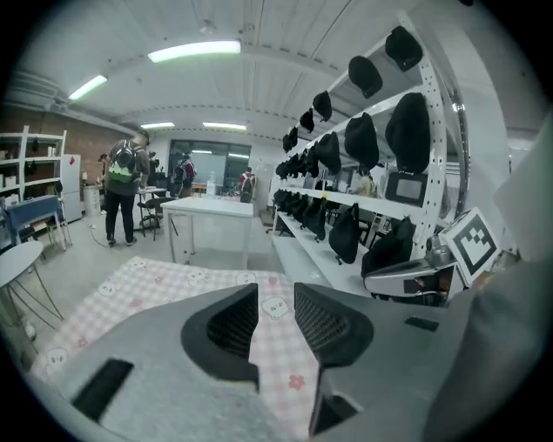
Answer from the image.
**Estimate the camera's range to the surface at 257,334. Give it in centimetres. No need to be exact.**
26 cm.

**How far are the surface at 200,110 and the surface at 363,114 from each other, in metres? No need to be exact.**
3.93 m.

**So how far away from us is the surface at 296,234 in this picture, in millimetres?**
1161 mm.

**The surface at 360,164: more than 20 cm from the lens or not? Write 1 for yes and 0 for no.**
1

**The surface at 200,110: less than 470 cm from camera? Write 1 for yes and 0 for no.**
1

